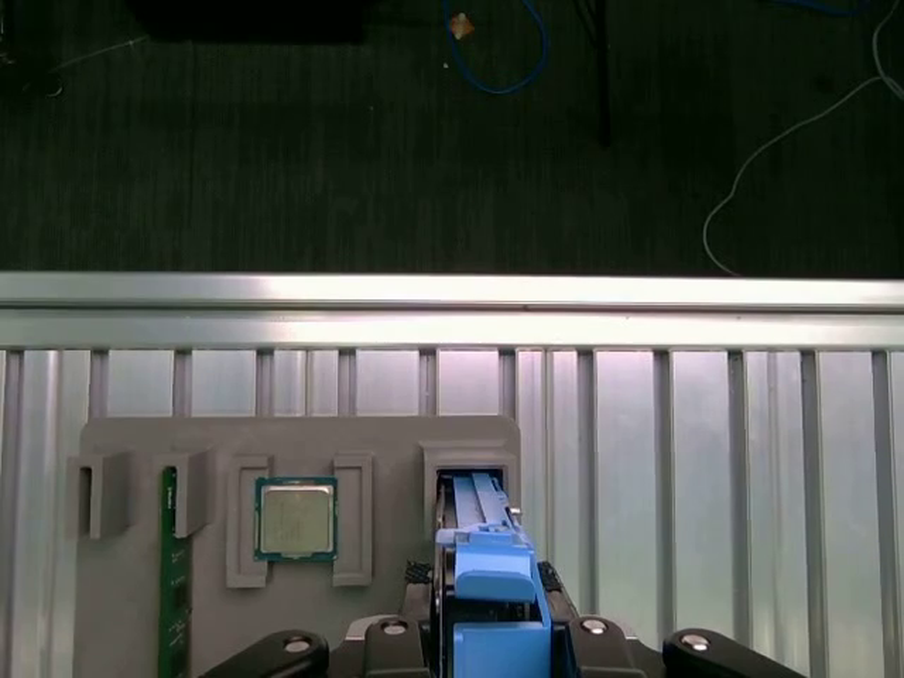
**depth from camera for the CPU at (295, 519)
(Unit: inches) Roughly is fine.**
10 in.

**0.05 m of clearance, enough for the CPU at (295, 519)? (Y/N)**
Y.

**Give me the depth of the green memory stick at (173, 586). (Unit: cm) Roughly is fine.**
24 cm.

